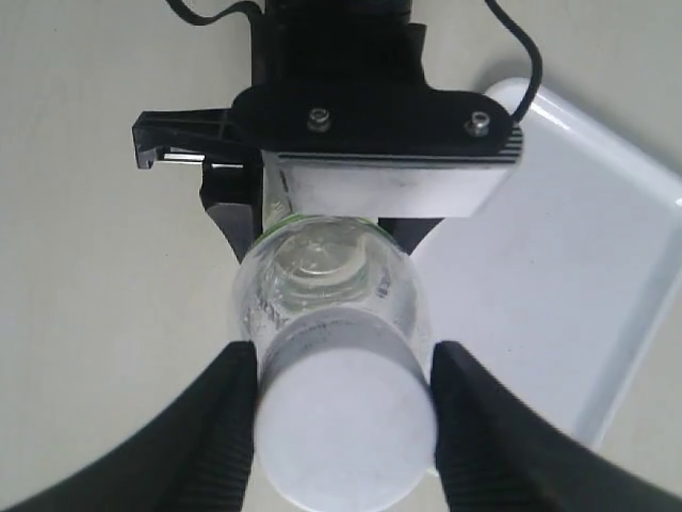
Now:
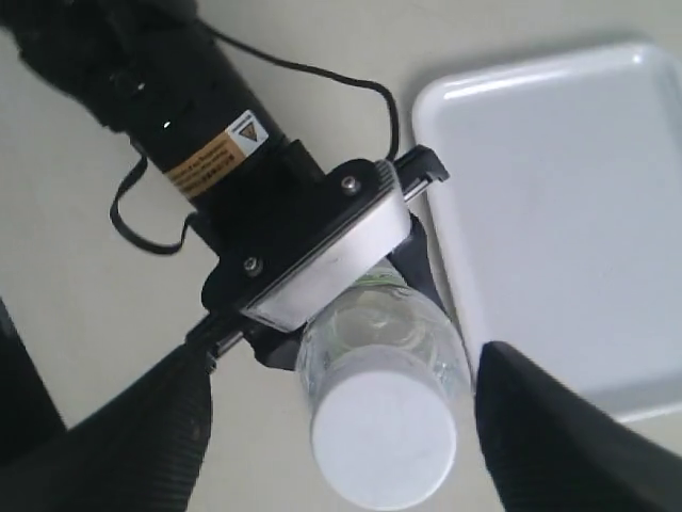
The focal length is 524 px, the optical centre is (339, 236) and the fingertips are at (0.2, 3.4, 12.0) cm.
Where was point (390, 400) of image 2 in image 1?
[375, 391]
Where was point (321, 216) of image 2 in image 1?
[425, 129]
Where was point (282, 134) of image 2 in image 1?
[410, 8]
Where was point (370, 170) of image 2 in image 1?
[505, 124]
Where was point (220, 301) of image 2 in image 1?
[254, 124]
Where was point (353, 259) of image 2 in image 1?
[414, 198]
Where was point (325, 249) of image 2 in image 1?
[408, 166]
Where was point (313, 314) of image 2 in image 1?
[327, 216]
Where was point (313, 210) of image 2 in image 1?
[420, 116]
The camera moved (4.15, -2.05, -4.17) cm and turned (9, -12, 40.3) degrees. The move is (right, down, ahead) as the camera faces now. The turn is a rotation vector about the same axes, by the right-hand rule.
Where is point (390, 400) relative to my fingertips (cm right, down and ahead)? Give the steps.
Same point in image 1: (375, 391)
Lens distortion: small
Corrected for the turn = (375, 391) rotated by (-9, 12, -40.3) degrees = (619, 382)
Parallax in x = 619 - 390 = 229 px
Pixels from centre = 619 - 339 = 280 px
Depth = (focal length × move right - pixels from centre × move ahead) / parallax = (524 × 4.15 - 280 × (-4.17)) / 229 = (2174.6 - (-1167.6)) / 229 = 3342.2 / 229 = 14.6 cm
Right of the camera = (x - centre x) × depth / focal length = (390 - 339) × 14.6 / 524 = 1.4 cm
Down from the camera = (y - centre y) × depth / focal length = (400 - 236) × 14.6 / 524 = 4.6 cm
Offset = (right, down, depth) - fingertips = (1.4, 4.6, 14.6) - (0.2, 3.4, 12.0) = (1.2, 1.2, 2.6) cm
If I closed now, would that point be between the fingertips? no
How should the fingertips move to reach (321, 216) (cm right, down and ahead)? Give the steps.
Same point in image 1: (425, 129)
Lens distortion: small
Corrected for the turn = (425, 129) rotated by (-9, 12, -40.3) degrees = (465, 136)
Parallax in x = 465 - 321 = 144 px
Pixels from centre = 465 - 339 = 126 px
Depth = (focal length × move right - pixels from centre × move ahead) / parallax = (524 × 4.15 - 126 × (-4.17)) / 144 = (2174.6 - (-525.42)) / 144 = 2700.02 / 144 = 18.8 cm
Right of the camera = (x - centre x) × depth / focal length = (321 - 339) × 18.8 / 524 = -0.6 cm
Down from the camera = (y - centre y) × depth / focal length = (216 - 236) × 18.8 / 524 = -0.7 cm
Offset = (right, down, depth) - fingertips = (-0.6, -0.7, 18.8) - (0.2, 3.4, 12.0) = (-0.8, -4.1, 6.8) cm
If I closed now, would that point be between the fingertips? no
